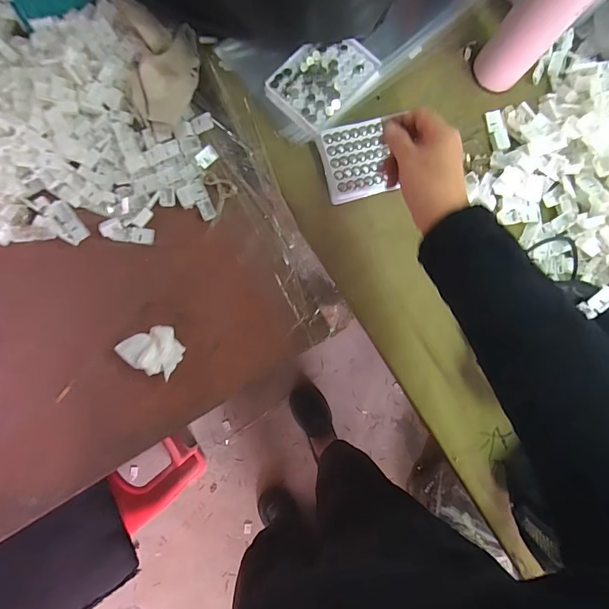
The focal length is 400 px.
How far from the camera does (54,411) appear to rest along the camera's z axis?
0.49m

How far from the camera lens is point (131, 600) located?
1.12 metres

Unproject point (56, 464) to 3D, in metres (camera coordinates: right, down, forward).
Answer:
(-0.308, 0.198, 0.492)

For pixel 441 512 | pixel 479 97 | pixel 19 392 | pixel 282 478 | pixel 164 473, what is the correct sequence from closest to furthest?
pixel 19 392 → pixel 479 97 → pixel 164 473 → pixel 441 512 → pixel 282 478

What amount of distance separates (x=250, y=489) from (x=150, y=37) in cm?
112.1

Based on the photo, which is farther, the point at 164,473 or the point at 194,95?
the point at 164,473

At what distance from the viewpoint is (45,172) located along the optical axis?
500mm

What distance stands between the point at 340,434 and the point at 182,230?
925 mm

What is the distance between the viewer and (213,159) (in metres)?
0.53

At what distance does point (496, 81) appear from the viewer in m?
0.53

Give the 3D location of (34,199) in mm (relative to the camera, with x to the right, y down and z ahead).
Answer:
(-342, -133, 502)

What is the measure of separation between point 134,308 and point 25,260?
152mm

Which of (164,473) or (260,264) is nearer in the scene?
(260,264)

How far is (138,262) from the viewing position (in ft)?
1.71

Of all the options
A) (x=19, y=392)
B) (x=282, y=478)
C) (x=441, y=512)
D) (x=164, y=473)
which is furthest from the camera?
(x=282, y=478)

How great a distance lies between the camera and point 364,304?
1.653 ft

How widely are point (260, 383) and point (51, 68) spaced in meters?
0.94

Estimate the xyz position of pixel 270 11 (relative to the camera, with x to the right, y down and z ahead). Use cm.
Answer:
(-4.1, -34.8, 47.1)

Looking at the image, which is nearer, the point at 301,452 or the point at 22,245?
the point at 22,245

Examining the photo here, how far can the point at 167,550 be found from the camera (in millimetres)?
1162

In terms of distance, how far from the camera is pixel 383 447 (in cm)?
123.2

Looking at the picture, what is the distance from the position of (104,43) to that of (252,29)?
0.19 m

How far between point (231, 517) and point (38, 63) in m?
1.15
